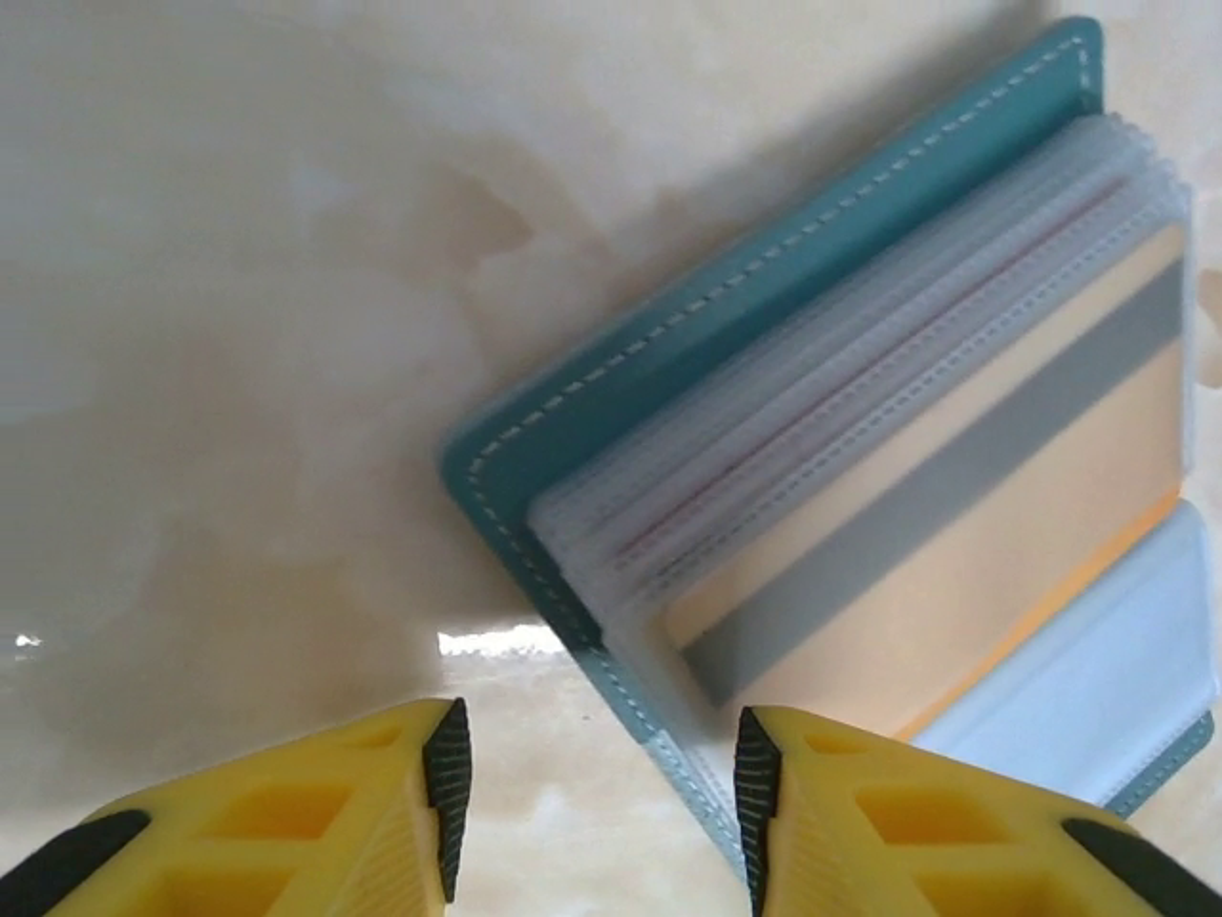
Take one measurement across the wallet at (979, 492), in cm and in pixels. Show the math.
Actual span ≈ 9.8 cm
Opposite edges: (628, 729), (1184, 355)
Span in pixels = sqrt((1184 - 628)^2 + (729 - 355)^2) = 670 px
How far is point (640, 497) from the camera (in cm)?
8.7
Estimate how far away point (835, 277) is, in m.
0.09
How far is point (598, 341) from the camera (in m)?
0.09
